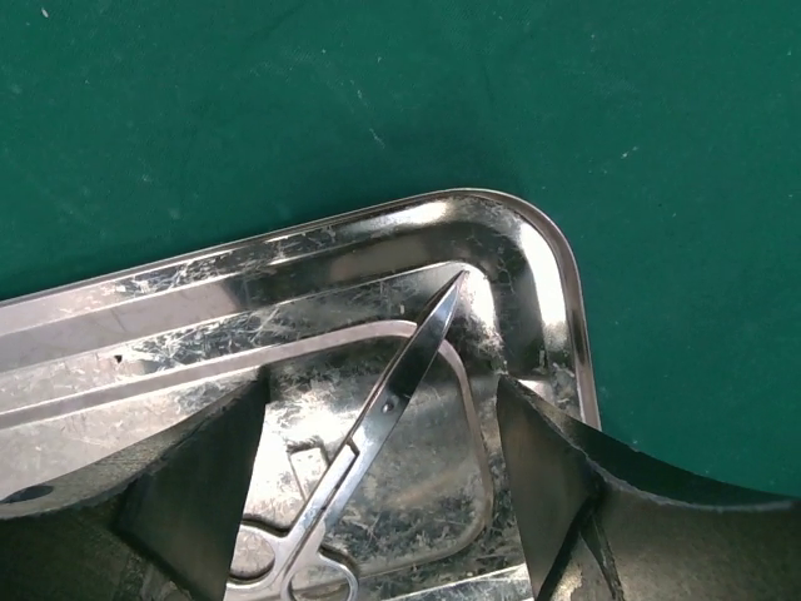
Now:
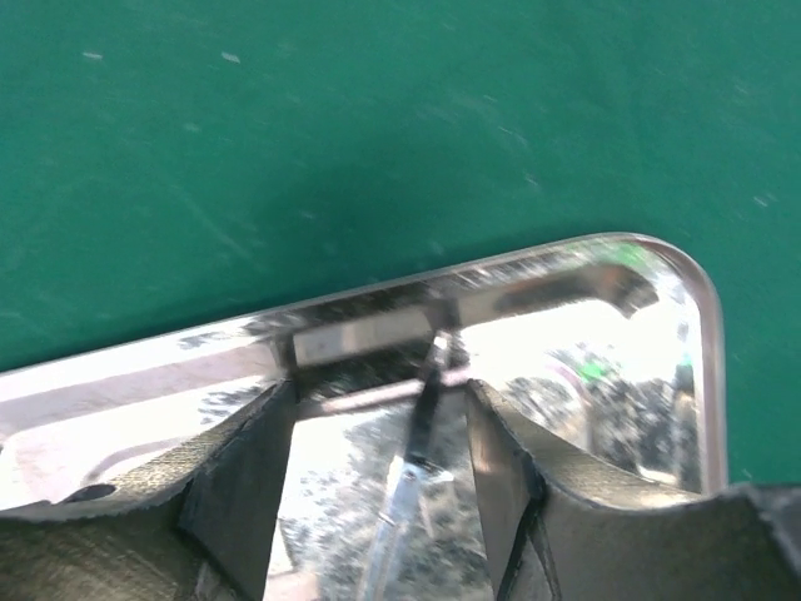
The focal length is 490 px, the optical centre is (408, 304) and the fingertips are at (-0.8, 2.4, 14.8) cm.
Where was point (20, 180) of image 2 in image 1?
out of view
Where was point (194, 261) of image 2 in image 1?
[33, 226]
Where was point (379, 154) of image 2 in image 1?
[213, 113]
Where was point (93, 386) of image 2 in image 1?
out of view
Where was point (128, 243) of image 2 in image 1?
out of view
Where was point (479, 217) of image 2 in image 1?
[325, 176]
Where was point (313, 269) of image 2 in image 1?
[156, 233]
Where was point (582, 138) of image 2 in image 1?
[424, 90]
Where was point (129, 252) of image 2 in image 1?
out of view
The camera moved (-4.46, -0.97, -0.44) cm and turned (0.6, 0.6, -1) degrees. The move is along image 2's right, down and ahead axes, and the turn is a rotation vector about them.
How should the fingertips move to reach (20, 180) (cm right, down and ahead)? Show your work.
Same point in image 1: out of view, so can't triangulate
Estimated depth: about 12.9 cm
Right of the camera: about -10.4 cm
Down from the camera: about -3.3 cm
From the fingertips = (right, down, depth) - fingertips = (-10.4, -3.3, 12.9) - (-0.8, 2.4, 14.8) = (-9.6, -5.7, -1.9) cm
If I closed now, would that point be between the fingertips? no
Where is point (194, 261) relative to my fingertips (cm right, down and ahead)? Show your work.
Same point in image 1: (33, 226)
Lens distortion: small
Without the rotation = (33, 226) rotated by (-0.6, -0.6, 1) degrees = (27, 224)
Parallax in x = 27 - 194 = -167 px
Pixels from centre = 27 - 408 = -381 px
Depth = (focal length * move right - pixels from centre * move ahead) / parallax = (490 * (-4.46) - (-381) * (-0.44)) / (-167) = (-2185.4 - 167.64) / (-167) = -2353.04 / (-167) = 14.1 cm
Right of the camera = (x - centre x) * depth / focal length = (194 - 408) * 14.1 / 490 = -6.2 cm
Down from the camera = (y - centre y) * depth / focal length = (261 - 304) * 14.1 / 490 = -1.2 cm
From the fingertips = (right, down, depth) - fingertips = (-6.2, -1.2, 14.1) - (-0.8, 2.4, 14.8) = (-5.4, -3.6, -0.7) cm
If I closed now, would that point be between the fingertips? no
